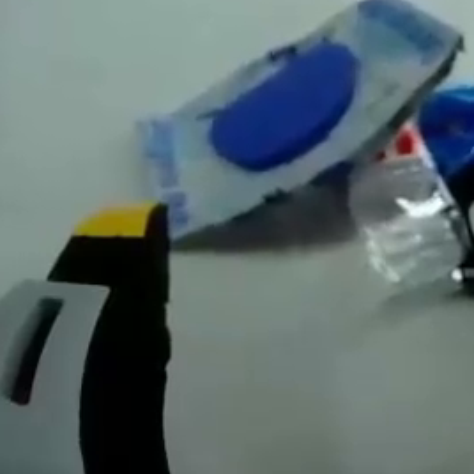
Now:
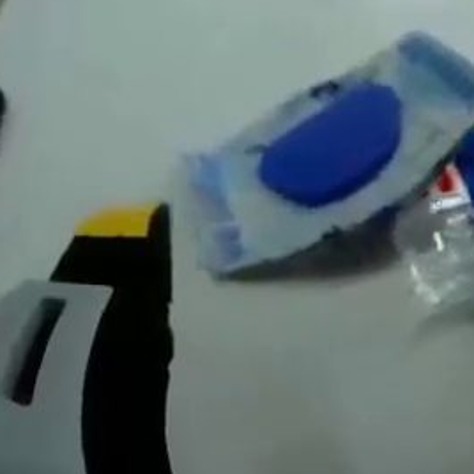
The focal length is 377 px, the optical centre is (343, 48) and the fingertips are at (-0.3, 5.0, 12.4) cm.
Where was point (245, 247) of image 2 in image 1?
[190, 213]
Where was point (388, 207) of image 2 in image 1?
[335, 166]
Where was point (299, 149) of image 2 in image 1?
[250, 112]
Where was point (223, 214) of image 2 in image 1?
[170, 180]
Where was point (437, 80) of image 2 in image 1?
[396, 35]
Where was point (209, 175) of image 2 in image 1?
[161, 142]
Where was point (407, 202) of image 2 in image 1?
[359, 162]
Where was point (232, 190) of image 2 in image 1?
[182, 156]
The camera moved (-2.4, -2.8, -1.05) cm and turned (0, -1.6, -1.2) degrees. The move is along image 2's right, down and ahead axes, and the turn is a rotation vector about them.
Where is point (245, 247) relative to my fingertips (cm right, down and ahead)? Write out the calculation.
Same point in image 1: (190, 213)
Lens distortion: too large to triangulate
Depth by eye ≈ 20.0 cm
Right of the camera ≈ -5.9 cm
Down from the camera ≈ 12.0 cm
From the fingertips = (right, down, depth) - fingertips = (-5.9, 12.0, 20.0) - (-0.3, 5.0, 12.4) = (-5.6, 7.0, 7.6) cm
Would closing now pinch that exact spot? no
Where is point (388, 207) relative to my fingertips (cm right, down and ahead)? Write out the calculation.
Same point in image 1: (335, 166)
Lens distortion: large, but it mostly cancels out here
Corrected for the turn = (335, 166) rotated by (0, 1.6, 1.2) degrees = (343, 166)
Shift in x = 343 - 388 = -45 px
Pixels from centre = 343 - 343 = 0 px
Depth = (focal length · move right - pixels from centre · move ahead) / shift = (377 · (-2.4) - 0 · (-1.05)) / (-45) = (-904.8 - 0) / (-45) = -904.8 / (-45) = 20.1 cm
Right of the camera ≈ 2.5 cm
Down from the camera ≈ 9.1 cm
From the fingertips = (right, down, depth) - fingertips = (2.5, 9.1, 20.1) - (-0.3, 5.0, 12.4) = (2.8, 4.1, 7.7) cm
Would closing now pinch that exact spot? no
